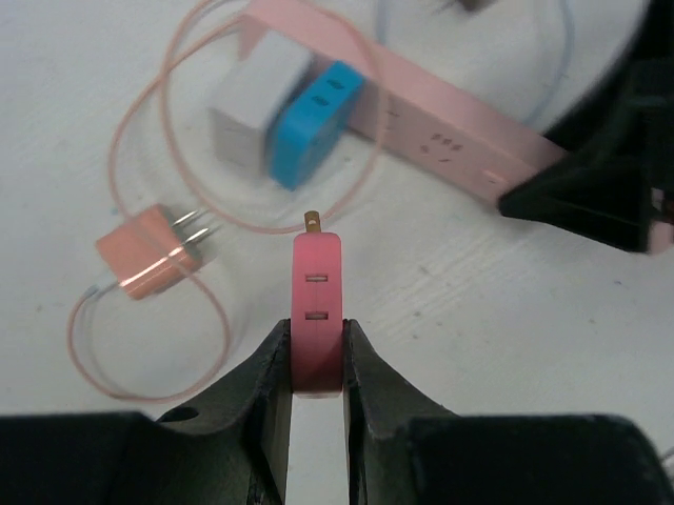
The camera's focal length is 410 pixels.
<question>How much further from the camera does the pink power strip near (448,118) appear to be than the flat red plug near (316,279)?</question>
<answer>0.087 m</answer>
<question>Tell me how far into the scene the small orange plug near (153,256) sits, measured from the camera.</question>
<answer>0.233 m</answer>
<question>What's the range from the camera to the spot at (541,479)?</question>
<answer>0.031 m</answer>
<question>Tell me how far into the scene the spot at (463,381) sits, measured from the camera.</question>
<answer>0.278 m</answer>
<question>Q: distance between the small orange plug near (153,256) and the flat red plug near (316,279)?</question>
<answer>0.141 m</answer>
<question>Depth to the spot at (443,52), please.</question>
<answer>0.261 m</answer>
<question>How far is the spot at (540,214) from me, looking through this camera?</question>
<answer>0.234 m</answer>
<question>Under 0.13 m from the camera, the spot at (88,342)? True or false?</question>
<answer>false</answer>
